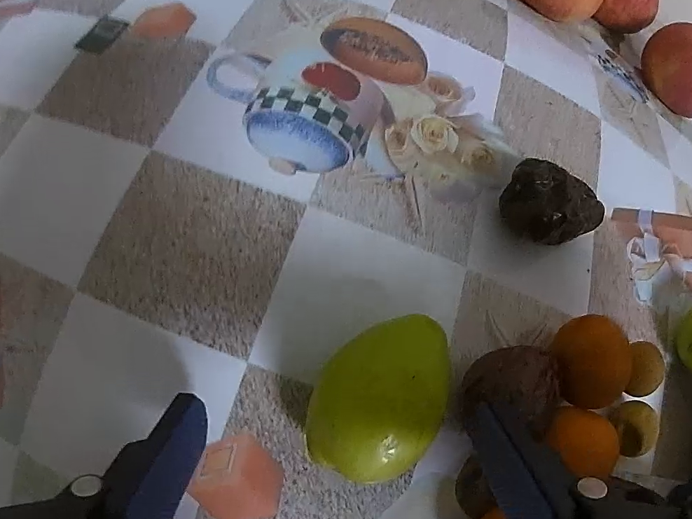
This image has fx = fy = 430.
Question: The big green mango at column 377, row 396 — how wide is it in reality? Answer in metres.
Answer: 0.038 metres.

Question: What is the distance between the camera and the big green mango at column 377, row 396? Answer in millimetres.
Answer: 108 millimetres.

